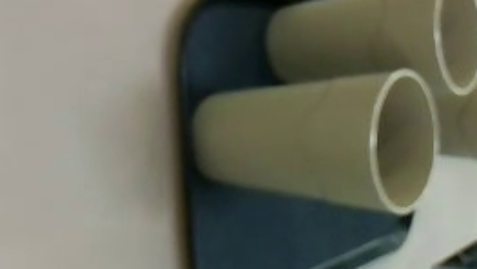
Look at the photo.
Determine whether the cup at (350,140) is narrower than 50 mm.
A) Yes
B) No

B)

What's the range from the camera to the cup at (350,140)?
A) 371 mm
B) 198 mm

A)

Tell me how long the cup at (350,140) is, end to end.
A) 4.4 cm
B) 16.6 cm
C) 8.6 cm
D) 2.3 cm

B)

